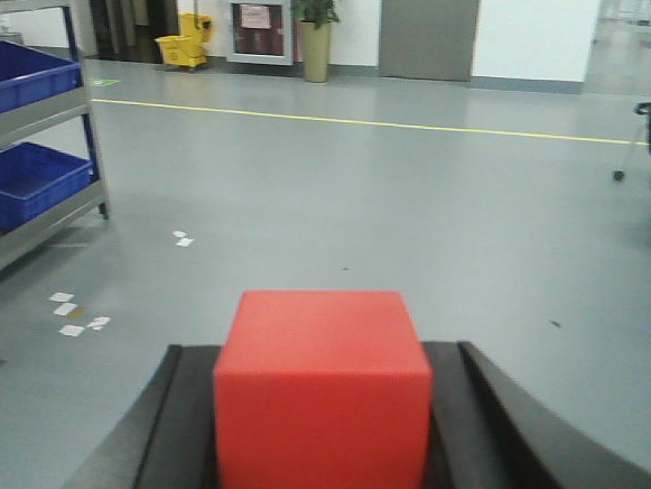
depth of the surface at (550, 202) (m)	2.6
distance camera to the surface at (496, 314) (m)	1.8
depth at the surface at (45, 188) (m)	2.0
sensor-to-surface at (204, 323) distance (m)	1.8
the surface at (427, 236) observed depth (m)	2.3
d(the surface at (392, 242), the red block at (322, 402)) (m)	2.2
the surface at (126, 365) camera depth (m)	1.6
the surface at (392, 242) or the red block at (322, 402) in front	red block at (322, 402)
